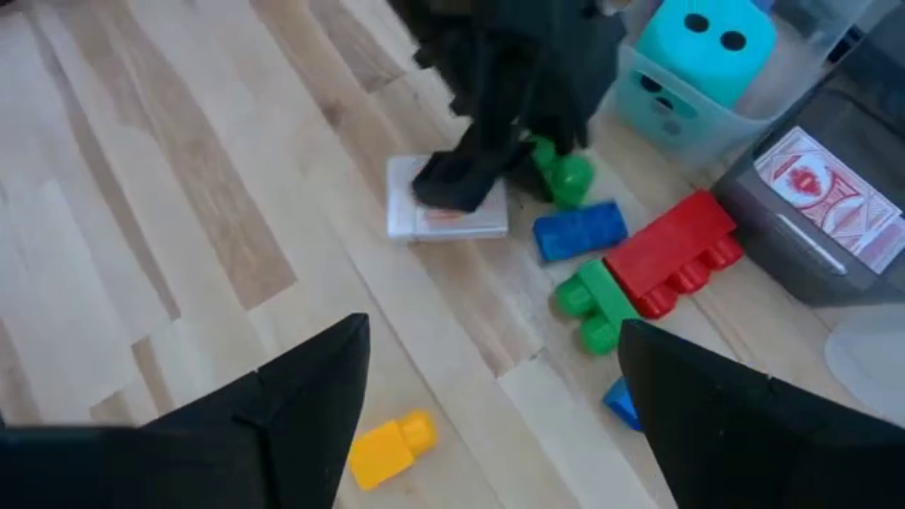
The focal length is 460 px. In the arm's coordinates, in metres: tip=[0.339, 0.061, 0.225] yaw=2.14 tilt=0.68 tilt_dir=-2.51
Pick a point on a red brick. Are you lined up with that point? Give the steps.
Red brick: at (672, 255)
Going straight down, the gripper lands at: (483, 382)
Error right in the image ~ 0.136 m
Error up in the image ~ 0.086 m
Image right, in the arm's axes = (cos(yaw), sin(yaw)) = (cos(2.14), sin(2.14)) = (-0.539, 0.842)
Image up, in the arm's axes = (-sin(yaw), cos(yaw)) = (-0.842, -0.539)
Move = error right * image right + error up * image up = 0.136 * (-0.539, 0.842) + 0.086 * (-0.842, -0.539) = (-0.146, 0.068) m
New position = tip + move = (0.339, 0.061) + (-0.146, 0.068) = (0.193, 0.129) m
Distance to move = sqrt((-0.146)**2 + 0.068**2) = 0.161 m
Lined up (within 0.02 m)? 0.161 >= 0.02, so no
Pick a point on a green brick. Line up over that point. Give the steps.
Green brick: at (567, 178)
Going straight down, the gripper lands at: (483, 382)
Error right in the image ~ 0.065 m
Error up in the image ~ 0.146 m
Image right, in the arm's axes = (cos(yaw), sin(yaw)) = (cos(2.14), sin(2.14)) = (-0.539, 0.842)
Image up, in the arm's axes = (-sin(yaw), cos(yaw)) = (-0.842, -0.539)
Move = error right * image right + error up * image up = 0.065 * (-0.539, 0.842) + 0.146 * (-0.842, -0.539) = (-0.158, -0.024) m
New position = tip + move = (0.339, 0.061) + (-0.158, -0.024) = (0.181, 0.037) m
Distance to move = sqrt((-0.158)**2 + (-0.024)**2) = 0.160 m
Lined up already (within 0.02 m)? 0.160 >= 0.02, so no
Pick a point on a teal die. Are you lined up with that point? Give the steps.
Teal die: at (707, 41)
Going straight down, the gripper lands at: (483, 382)
Error right in the image ~ 0.156 m
Error up in the image ~ 0.222 m
Image right, in the arm's axes = (cos(yaw), sin(yaw)) = (cos(2.14), sin(2.14)) = (-0.539, 0.842)
Image up, in the arm's axes = (-sin(yaw), cos(yaw)) = (-0.842, -0.539)
Move = error right * image right + error up * image up = 0.156 * (-0.539, 0.842) + 0.222 * (-0.842, -0.539) = (-0.271, 0.012) m
New position = tip + move = (0.339, 0.061) + (-0.271, 0.012) = (0.068, 0.073) m
Distance to move = sqrt((-0.271)**2 + 0.012**2) = 0.271 m
Lined up (within 0.02 m)? 0.271 >= 0.02, so no
